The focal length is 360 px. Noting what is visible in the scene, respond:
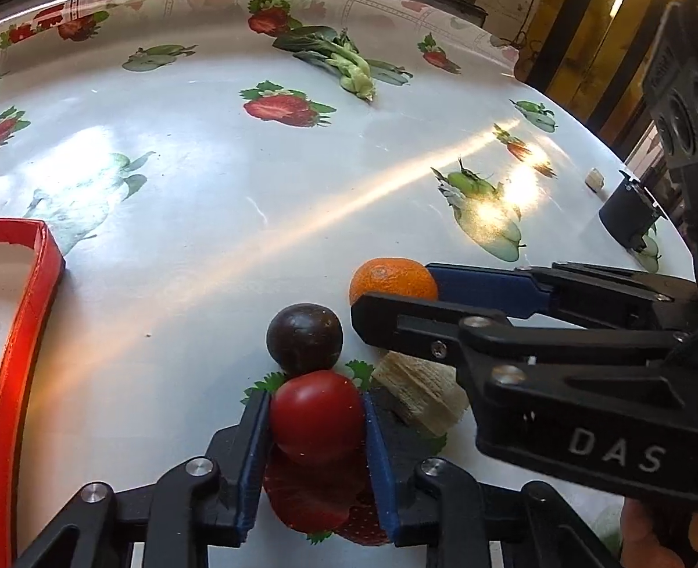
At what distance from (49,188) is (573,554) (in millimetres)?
277

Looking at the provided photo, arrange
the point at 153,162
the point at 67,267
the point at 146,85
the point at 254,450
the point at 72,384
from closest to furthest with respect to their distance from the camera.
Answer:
the point at 254,450 → the point at 72,384 → the point at 67,267 → the point at 153,162 → the point at 146,85

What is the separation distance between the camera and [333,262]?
174 millimetres

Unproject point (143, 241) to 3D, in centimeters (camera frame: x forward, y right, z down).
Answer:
(15.2, -9.8, -2.2)

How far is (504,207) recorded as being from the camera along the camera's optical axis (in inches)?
10.11

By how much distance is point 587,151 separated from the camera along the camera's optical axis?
41.4cm

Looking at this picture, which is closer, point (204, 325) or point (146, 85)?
point (204, 325)

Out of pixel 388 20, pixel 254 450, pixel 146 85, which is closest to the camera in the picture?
pixel 254 450

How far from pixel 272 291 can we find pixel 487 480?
0.412 feet

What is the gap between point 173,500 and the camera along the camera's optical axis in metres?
0.06

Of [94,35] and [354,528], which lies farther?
[94,35]

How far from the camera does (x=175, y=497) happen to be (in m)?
0.06

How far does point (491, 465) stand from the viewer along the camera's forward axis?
0.435 feet

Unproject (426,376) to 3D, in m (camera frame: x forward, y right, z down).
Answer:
(0.121, 0.028, 0.032)

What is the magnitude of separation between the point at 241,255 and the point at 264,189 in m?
0.05

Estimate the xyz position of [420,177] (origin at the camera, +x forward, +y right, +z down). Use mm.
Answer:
(244, 51, -75)

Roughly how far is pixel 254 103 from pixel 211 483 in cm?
27.3

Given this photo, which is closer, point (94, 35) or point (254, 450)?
point (254, 450)

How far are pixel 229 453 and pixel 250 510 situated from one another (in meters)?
0.02

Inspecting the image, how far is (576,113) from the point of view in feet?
3.50

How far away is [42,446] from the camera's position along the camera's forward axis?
0.09 m

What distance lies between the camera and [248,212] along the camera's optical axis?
180mm

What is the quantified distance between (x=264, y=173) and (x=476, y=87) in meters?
0.43
